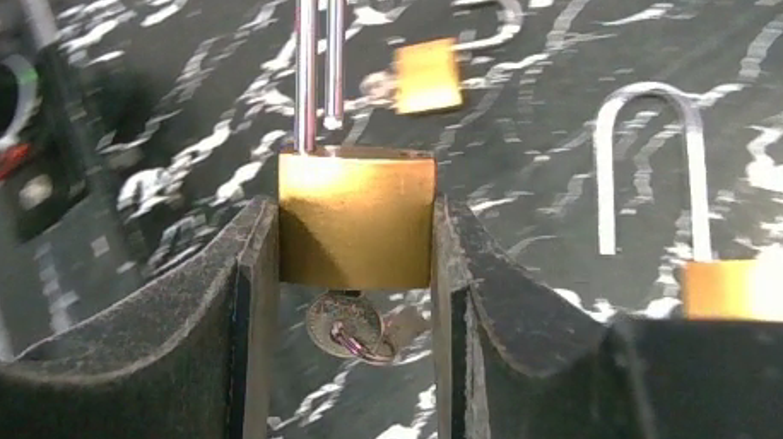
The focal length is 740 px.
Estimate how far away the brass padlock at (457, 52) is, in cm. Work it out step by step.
True size ~ 8.3 cm
Edges: (394, 106), (517, 2)
Size in pixels = sqrt((517 - 394)**2 + (106 - 2)**2) = 161 px
Depth = focal length * true size / size in pixels = 740 * 8.3 / 161 = 38.1 cm
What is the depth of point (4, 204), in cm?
52.6
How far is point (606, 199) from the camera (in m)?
0.340
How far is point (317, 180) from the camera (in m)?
0.140
